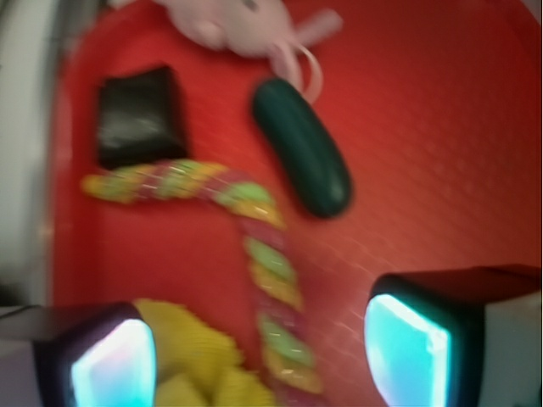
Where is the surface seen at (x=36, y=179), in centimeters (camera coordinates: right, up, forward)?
(-12.1, 1.5, 14.4)

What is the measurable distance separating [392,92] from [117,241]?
157 mm

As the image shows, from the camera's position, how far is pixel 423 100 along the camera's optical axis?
5.53 inches

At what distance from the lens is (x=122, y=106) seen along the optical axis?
0.416ft

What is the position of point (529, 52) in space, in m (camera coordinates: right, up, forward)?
(0.163, 0.093, 0.143)

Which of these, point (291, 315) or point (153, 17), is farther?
point (153, 17)

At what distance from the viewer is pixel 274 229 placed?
0.12 m

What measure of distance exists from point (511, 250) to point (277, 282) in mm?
112

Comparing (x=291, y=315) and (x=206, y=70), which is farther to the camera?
(x=206, y=70)

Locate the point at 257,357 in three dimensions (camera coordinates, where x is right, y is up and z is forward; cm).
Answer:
(0.0, -6.1, 11.2)

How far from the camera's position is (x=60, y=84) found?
0.16 meters

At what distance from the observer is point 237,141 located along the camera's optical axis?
0.464 feet

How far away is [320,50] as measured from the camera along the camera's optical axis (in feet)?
0.49

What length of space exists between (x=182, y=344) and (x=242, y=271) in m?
0.04

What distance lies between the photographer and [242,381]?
0.335 ft

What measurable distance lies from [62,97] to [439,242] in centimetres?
20.5

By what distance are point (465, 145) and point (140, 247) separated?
16.7 centimetres

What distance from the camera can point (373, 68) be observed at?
14.7cm

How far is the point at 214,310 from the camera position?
0.12 meters

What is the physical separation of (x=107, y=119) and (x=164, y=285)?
0.08 metres
